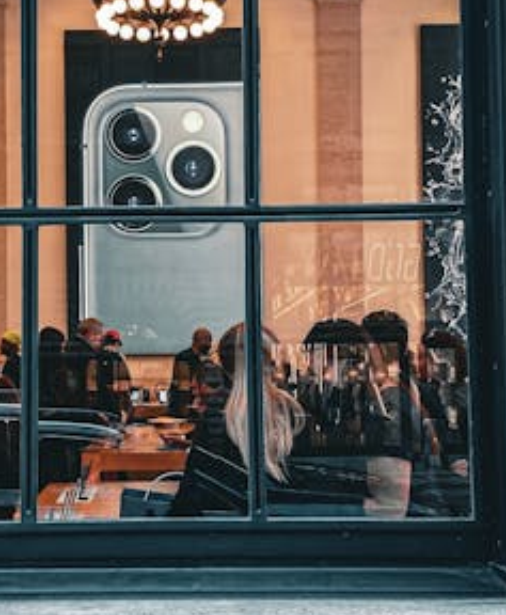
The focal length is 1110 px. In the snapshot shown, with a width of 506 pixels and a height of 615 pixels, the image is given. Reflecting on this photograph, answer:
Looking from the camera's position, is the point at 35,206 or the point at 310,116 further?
the point at 310,116

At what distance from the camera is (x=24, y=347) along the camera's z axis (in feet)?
13.8

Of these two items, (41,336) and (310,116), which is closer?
(41,336)

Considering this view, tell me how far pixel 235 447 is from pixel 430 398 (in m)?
0.88

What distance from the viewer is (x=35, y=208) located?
415 cm

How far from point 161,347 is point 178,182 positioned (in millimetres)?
862

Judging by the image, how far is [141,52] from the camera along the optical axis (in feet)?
21.5

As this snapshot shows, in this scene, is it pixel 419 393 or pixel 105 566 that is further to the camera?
pixel 419 393

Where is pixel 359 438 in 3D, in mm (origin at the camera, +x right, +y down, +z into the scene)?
(441, 547, 4695)

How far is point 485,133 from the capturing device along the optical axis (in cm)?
410

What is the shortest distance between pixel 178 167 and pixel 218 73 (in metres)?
0.77

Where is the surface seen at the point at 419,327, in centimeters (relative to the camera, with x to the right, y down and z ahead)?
(71, 9, 485)

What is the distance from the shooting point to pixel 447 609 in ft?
12.1

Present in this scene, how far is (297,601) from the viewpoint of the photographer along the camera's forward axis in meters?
3.78

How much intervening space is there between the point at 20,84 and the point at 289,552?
208 cm

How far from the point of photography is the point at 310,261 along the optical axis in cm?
511

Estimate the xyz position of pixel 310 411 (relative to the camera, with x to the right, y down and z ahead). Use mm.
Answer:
(236, 431, 4665)

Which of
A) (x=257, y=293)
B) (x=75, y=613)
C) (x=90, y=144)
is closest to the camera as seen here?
(x=75, y=613)

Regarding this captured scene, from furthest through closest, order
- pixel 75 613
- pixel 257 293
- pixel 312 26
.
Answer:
pixel 312 26, pixel 257 293, pixel 75 613

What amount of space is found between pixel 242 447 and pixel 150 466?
504 millimetres

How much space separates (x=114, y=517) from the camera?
4.05 meters

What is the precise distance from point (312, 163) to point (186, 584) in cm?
187

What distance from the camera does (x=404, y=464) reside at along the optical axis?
14.8ft
